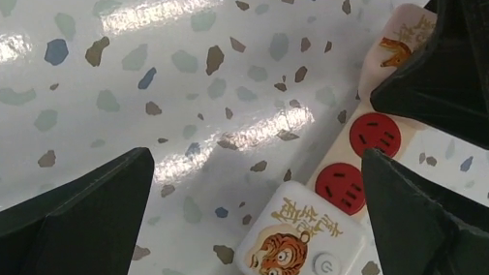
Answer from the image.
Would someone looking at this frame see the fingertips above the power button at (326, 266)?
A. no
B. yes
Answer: B.
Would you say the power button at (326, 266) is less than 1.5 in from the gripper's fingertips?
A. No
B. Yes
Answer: A.
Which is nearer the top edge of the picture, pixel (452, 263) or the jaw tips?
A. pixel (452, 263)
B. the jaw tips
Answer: B.
